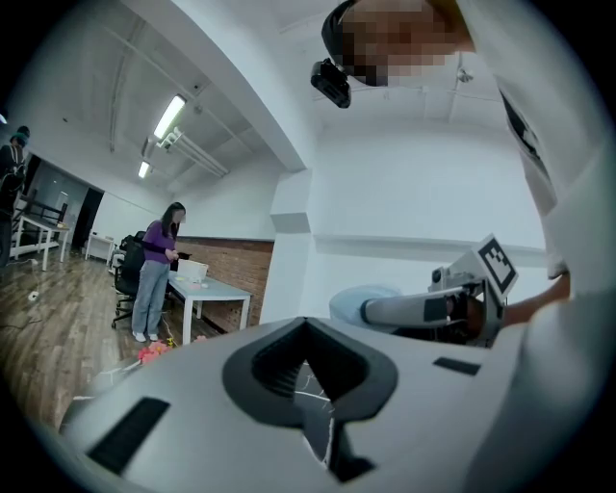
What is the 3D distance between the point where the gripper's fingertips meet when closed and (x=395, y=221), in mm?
1224

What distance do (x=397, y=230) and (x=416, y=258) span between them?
1.010 ft

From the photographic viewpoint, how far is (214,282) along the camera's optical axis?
5.915 feet

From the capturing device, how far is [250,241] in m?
1.938

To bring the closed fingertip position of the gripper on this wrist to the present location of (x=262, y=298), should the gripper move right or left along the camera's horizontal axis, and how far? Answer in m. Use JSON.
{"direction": "left", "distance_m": 0.537}

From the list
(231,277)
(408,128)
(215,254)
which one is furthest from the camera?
(215,254)

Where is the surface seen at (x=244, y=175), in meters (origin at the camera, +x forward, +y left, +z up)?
(2.229, 1.058, 1.211)

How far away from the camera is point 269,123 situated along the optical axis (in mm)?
908

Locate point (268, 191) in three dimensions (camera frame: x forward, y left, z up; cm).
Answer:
(186.1, 52.6, 75.1)

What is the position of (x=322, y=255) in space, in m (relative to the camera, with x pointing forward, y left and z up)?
(1.424, -0.159, -0.092)

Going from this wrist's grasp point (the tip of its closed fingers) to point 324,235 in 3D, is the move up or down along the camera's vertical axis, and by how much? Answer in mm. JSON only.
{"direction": "up", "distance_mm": 155}

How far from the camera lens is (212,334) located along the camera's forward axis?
167.2 centimetres

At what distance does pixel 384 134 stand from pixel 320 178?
3.122ft

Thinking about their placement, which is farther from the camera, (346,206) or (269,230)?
(269,230)

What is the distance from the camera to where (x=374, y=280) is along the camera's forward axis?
3.831 feet

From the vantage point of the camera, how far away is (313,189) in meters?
1.340

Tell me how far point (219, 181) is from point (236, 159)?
1.857 feet

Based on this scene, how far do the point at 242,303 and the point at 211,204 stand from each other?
202.4 cm

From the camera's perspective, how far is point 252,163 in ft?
7.396

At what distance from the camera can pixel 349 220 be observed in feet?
4.057

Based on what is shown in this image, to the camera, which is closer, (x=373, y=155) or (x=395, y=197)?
(x=395, y=197)

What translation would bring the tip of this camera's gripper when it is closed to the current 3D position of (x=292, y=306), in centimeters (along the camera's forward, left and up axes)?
(111.4, 13.9, -48.1)

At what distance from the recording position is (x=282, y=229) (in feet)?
4.826

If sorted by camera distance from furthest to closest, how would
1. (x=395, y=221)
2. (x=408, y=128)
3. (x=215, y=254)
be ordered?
1. (x=215, y=254)
2. (x=408, y=128)
3. (x=395, y=221)

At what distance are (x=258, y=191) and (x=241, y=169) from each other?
891mm

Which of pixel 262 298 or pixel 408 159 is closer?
pixel 408 159

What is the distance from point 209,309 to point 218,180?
2518 mm
